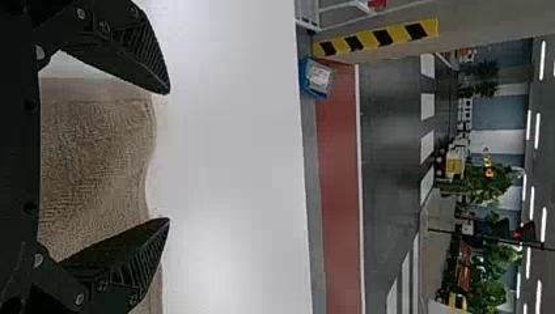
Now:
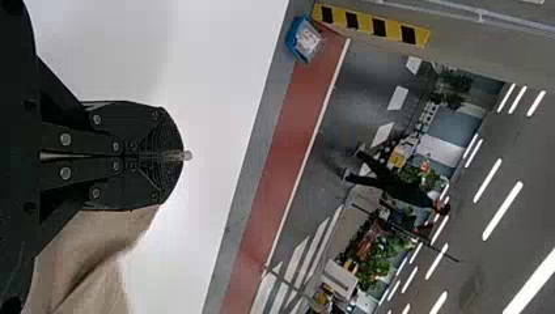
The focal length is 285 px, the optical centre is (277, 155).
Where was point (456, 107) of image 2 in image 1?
[492, 93]
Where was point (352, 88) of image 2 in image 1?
[378, 109]
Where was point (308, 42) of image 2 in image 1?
[320, 78]
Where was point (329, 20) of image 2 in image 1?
[332, 52]
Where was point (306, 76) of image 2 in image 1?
[330, 112]
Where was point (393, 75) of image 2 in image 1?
[412, 85]
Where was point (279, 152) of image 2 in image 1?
[331, 195]
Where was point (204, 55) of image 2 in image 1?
[221, 56]
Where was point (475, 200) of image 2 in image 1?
out of view
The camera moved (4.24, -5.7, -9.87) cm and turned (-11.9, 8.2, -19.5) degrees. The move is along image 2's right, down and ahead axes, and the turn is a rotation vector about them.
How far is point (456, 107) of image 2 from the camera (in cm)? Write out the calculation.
Match in image 1: (492, 93)
Lens distortion: small
Without the rotation = (492, 93) rotated by (11.9, -8.2, 19.5) degrees = (458, 105)
Parallax in x = 458 - 456 = 2 px, too small to triangulate
Depth ≈ 1295.2 cm
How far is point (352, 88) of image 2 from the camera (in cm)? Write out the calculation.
Match in image 1: (378, 109)
Lens distortion: small
Without the rotation = (378, 109) rotated by (11.9, -8.2, 19.5) degrees = (357, 80)
Parallax in y = 80 - 88 = -8 px, too small to triangulate
Depth ≈ 364.8 cm
